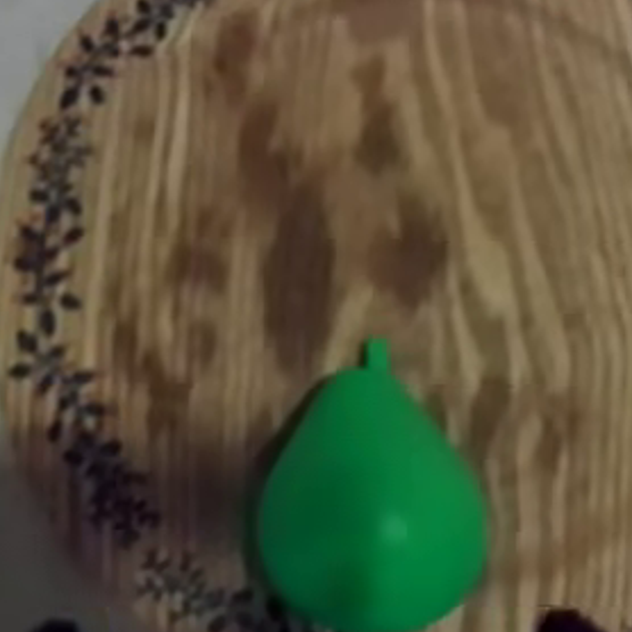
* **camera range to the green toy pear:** 24.6 cm.
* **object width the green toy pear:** 6.8 cm.
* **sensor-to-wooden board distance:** 31.0 cm.
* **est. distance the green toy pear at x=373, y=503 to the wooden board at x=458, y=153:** 14.0 cm.
